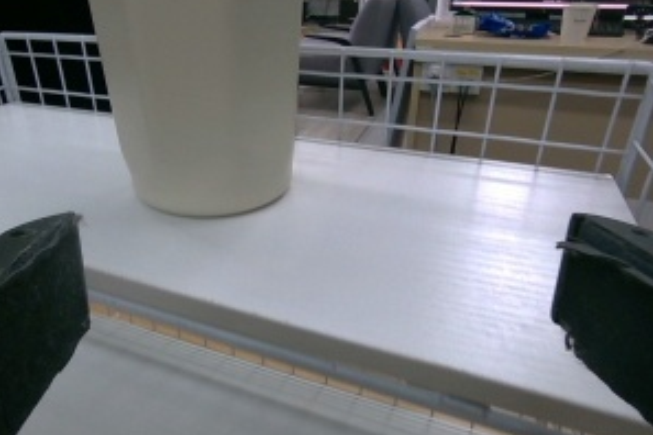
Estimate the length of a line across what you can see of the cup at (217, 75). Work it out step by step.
Real size ≈ 7.1 cm
Endpoints: (106, 75), (297, 75)
Size in pixels = 297 - 106 = 191 px
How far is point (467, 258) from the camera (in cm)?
16.0
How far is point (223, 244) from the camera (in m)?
0.170
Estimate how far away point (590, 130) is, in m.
1.367
